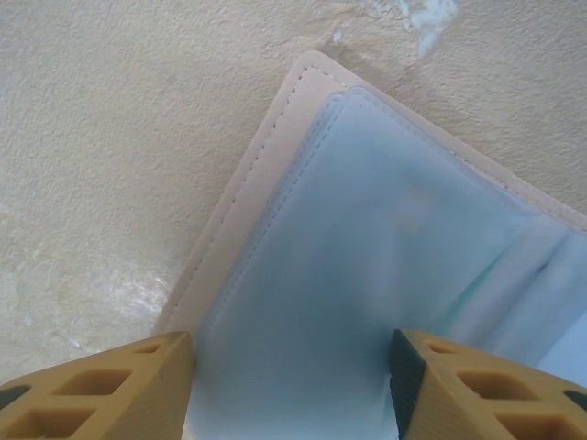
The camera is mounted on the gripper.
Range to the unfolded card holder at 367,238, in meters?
0.090 m
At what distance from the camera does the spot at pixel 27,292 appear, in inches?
4.2 in
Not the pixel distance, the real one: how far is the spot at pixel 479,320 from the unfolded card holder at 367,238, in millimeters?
36 mm
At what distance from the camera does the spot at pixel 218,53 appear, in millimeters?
92 mm
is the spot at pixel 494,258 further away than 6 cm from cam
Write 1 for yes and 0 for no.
1
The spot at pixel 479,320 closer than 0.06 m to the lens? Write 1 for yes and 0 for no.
0
